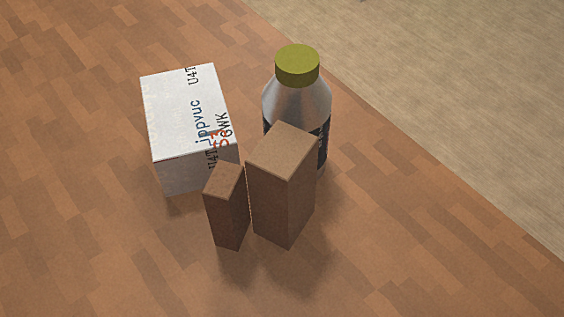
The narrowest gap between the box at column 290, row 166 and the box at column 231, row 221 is 0.5 centimeters.
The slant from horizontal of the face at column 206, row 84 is 0°.
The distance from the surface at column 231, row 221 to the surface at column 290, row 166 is 6.3 centimeters.
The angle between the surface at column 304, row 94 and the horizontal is 61°.
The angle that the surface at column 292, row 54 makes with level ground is 0°.
